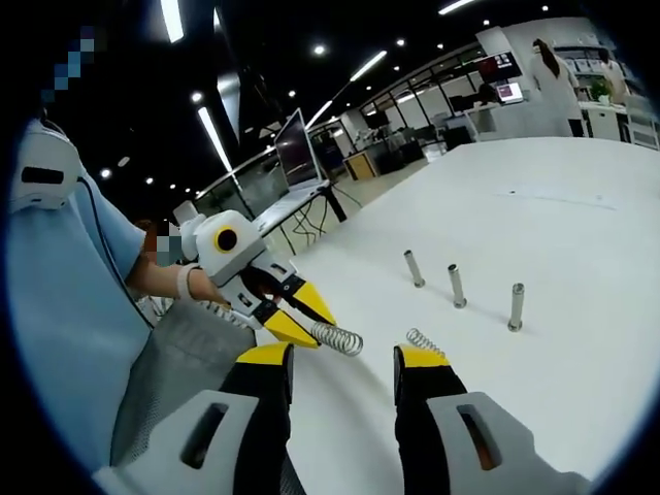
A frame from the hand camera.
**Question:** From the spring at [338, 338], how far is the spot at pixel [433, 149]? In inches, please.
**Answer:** Approximately 210.9 in.

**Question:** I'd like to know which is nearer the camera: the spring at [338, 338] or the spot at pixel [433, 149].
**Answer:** The spring at [338, 338].

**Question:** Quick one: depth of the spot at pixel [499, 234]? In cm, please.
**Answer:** Approximately 28.4 cm.

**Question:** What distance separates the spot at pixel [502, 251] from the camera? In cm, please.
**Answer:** Approximately 25.5 cm.

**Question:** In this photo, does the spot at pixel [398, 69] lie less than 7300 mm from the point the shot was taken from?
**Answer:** Yes.

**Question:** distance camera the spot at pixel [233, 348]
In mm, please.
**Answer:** Approximately 329 mm.

